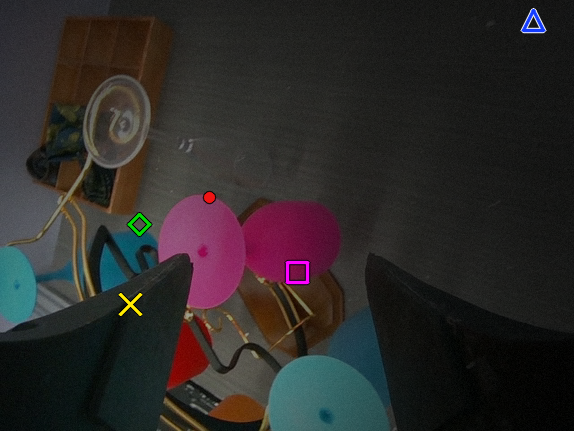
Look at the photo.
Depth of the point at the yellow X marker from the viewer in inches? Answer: 3.6 inches
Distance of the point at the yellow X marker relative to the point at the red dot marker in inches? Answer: 5.9 inches
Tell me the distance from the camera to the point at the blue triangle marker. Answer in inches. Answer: 15.3 inches
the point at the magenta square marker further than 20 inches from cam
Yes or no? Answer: no
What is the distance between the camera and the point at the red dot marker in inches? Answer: 9.3 inches
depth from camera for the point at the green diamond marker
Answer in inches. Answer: 25.5 inches
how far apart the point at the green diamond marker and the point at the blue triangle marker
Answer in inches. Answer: 25.4 inches
